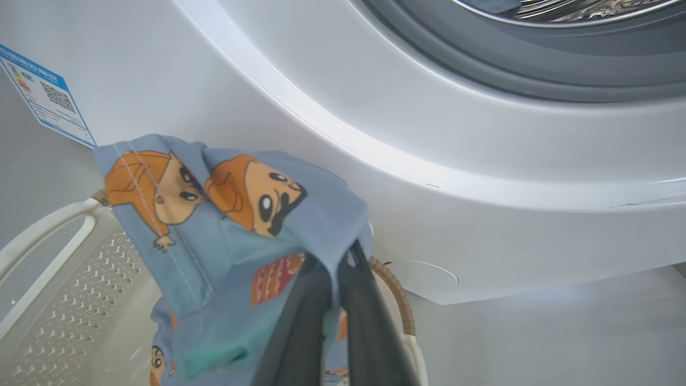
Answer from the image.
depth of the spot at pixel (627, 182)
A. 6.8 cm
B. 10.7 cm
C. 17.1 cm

C. 17.1 cm

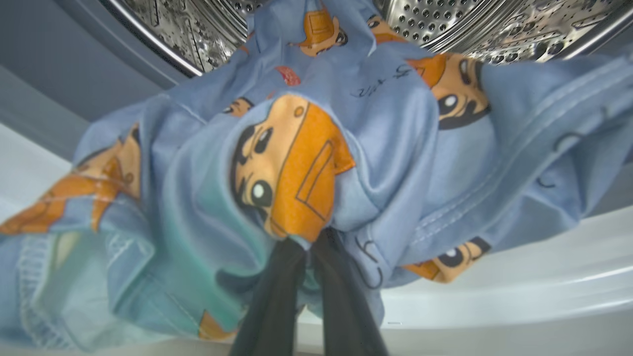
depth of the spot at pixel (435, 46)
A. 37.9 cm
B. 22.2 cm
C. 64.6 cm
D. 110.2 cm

A. 37.9 cm

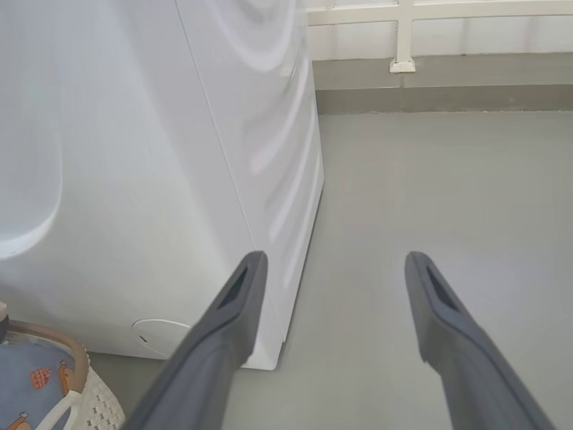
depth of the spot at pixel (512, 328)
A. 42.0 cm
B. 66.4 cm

A. 42.0 cm

